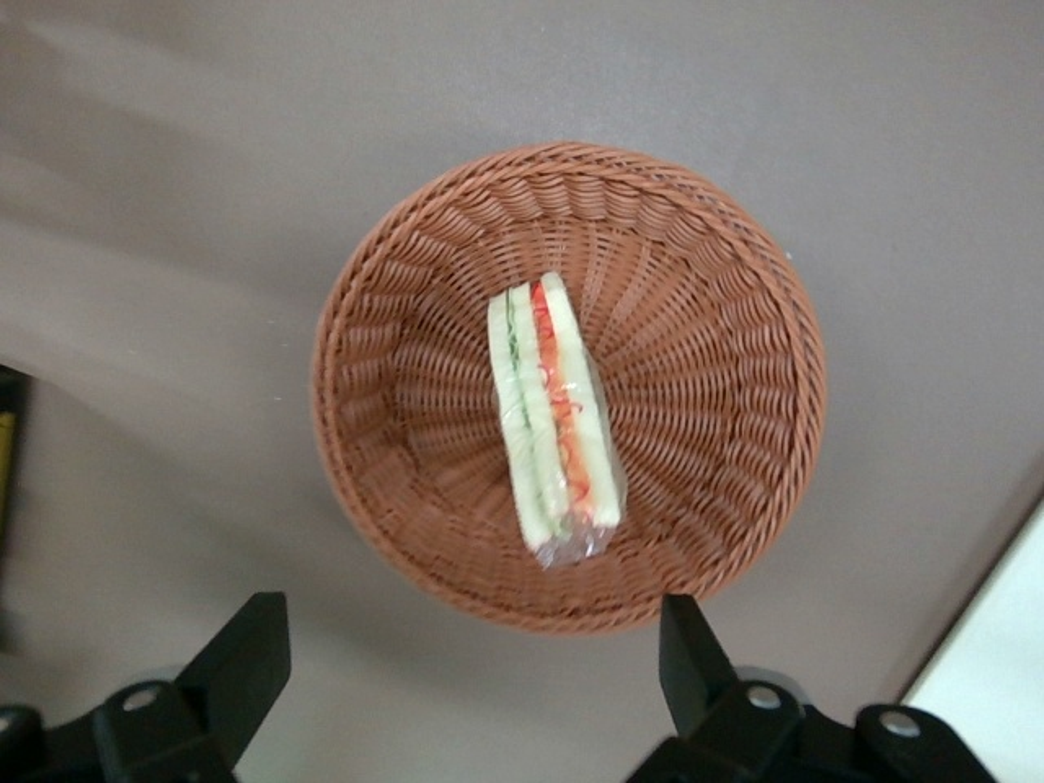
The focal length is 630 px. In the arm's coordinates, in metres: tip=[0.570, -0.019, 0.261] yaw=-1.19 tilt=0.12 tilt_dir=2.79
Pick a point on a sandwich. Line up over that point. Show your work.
Sandwich: pixel (555, 416)
Going straight down, the gripper lands at: (527, 419)
Gap right in the picture ≈ 0.015 m
Gap up in the picture ≈ 0.002 m
Picture right, in the arm's axes = (cos(yaw), sin(yaw)) = (cos(-1.19), sin(-1.19)) = (0.372, -0.928)
Picture up, in the arm's axes = (-sin(yaw), cos(yaw)) = (0.928, 0.372)
Move = gap right × picture right + gap up × picture up = 0.015 × (0.372, -0.928) + 0.002 × (0.928, 0.372) = (0.007, -0.013) m
Goal = tip + move = (0.570, -0.019) + (0.007, -0.013) = (0.577, -0.032) m
Distance to move = √(0.007² + (-0.013)²) = 0.015 m
Lined up to begin with (within 0.02 m)? 0.015 < 0.02, so yes
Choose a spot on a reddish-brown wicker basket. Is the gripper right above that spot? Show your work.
Reddish-brown wicker basket: pixel (718, 328)
Going straight down, the gripper lands at: (527, 419)
Gap right in the picture ≈ 0.111 m
Gap up in the picture ≈ 0.035 m
Picture right, in the arm's axes = (cos(yaw), sin(yaw)) = (cos(-1.19), sin(-1.19)) = (0.372, -0.928)
Picture up, in the arm's axes = (-sin(yaw), cos(yaw)) = (0.928, 0.372)
Move = gap right × picture right + gap up × picture up = 0.111 × (0.372, -0.928) + 0.035 × (0.928, 0.372) = (0.074, -0.090) m
Goal = tip + move = (0.570, -0.019) + (0.074, -0.090) = (0.644, -0.109) m
Distance to move = √(0.074² + (-0.090)²) = 0.117 m
Lined up (within 0.02 m)? 0.117 ≥ 0.02, so no
